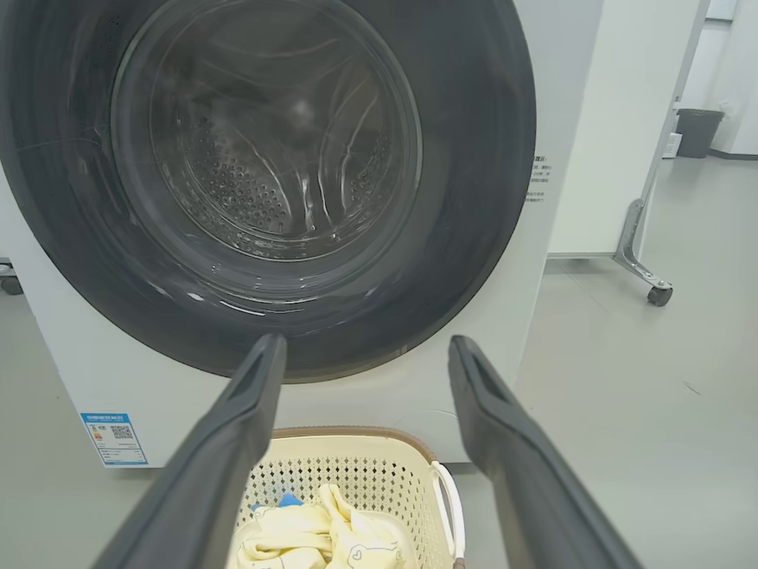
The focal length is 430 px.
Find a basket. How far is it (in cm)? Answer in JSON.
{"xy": [375, 446], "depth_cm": 54.0}
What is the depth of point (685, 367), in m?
0.872
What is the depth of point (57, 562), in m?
0.523
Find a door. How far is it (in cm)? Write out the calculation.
Location: (477, 158)
Edge pixels: (10, 183), (528, 183)
Size in the image = 528 − 10 = 518 px
Real size ≈ 47.4 cm
Distance from the camera = focal length × real size / size in the image = 430 × 47.4 / 518 = 39.3 cm
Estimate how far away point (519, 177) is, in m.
0.375
